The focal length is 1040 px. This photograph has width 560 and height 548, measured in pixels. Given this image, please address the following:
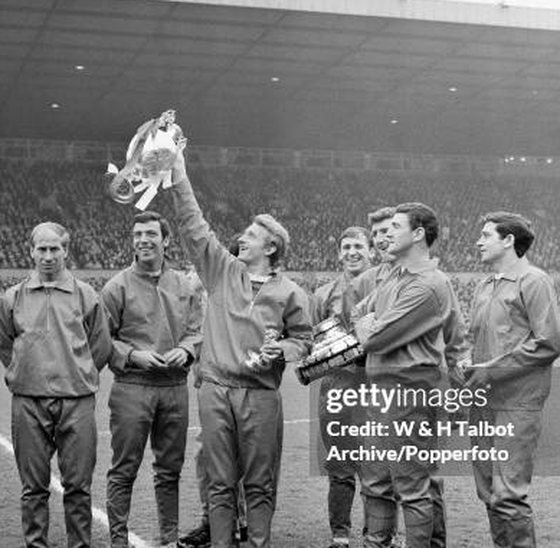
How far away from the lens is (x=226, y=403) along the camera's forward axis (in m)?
5.63

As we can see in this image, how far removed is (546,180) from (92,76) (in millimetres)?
23226

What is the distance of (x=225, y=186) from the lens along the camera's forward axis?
41177mm

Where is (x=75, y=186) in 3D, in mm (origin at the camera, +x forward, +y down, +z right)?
(39186, -3345, -7779)

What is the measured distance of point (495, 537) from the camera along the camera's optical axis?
546cm

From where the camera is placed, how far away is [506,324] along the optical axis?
543 centimetres

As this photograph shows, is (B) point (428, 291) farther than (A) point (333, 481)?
No

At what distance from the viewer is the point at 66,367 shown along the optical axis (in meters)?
5.81

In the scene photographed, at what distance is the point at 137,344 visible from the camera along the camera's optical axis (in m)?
6.18

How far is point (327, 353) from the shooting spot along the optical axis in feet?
17.7

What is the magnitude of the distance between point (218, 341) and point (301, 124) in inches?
1319

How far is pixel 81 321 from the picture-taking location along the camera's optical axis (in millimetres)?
5955

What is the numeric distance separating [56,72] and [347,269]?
2529 cm

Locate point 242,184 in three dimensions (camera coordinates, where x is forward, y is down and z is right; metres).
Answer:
(41.46, -3.57, -1.50)

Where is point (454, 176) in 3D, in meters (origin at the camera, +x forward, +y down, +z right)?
(45.12, -4.22, 7.49)

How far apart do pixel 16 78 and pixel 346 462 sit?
27.0 m

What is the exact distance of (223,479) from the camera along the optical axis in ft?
18.3

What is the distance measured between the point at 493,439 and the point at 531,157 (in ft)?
141

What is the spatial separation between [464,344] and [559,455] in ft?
16.3

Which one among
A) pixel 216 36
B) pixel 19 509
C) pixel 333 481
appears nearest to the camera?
pixel 333 481

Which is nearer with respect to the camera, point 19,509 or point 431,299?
point 431,299

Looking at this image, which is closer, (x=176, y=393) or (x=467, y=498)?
(x=176, y=393)

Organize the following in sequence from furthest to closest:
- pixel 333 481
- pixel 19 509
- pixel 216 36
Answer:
pixel 216 36 > pixel 19 509 > pixel 333 481
